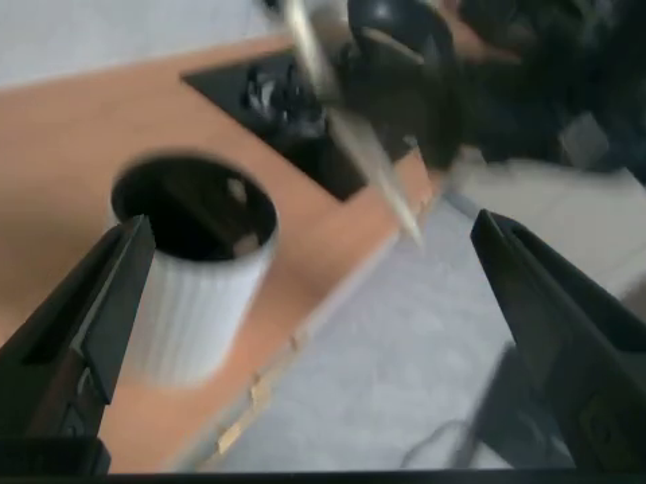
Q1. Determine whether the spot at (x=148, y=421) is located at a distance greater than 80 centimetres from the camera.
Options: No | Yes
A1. No

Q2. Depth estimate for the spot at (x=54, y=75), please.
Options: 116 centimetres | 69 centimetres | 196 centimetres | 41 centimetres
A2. 69 centimetres

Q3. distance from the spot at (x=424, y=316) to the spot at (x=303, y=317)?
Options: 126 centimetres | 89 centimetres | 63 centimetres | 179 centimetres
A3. 126 centimetres

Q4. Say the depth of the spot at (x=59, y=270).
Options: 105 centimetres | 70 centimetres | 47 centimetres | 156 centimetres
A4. 47 centimetres

